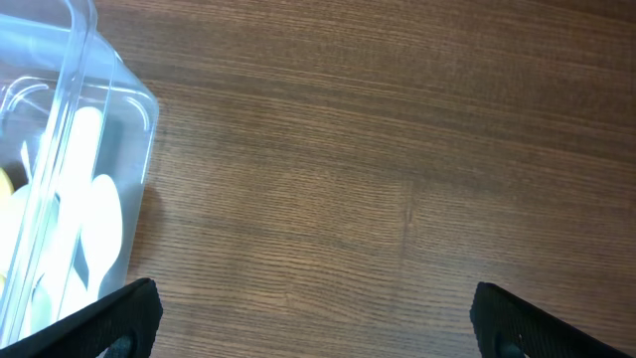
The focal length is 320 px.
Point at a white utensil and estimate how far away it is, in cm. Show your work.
Pixel: (102, 219)
Edge pixels: (101, 175), (101, 280)
Size in pixels = 280 - 175 = 105 px
Physical size ≈ 6.6 cm
Distance = focal length * physical size / size in pixels = 320 * 6.6 / 105 = 20.1 cm
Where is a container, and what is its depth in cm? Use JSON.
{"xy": [67, 79], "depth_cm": 13.1}
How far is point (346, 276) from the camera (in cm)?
22.1
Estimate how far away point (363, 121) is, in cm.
23.8
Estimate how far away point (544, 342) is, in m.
0.066
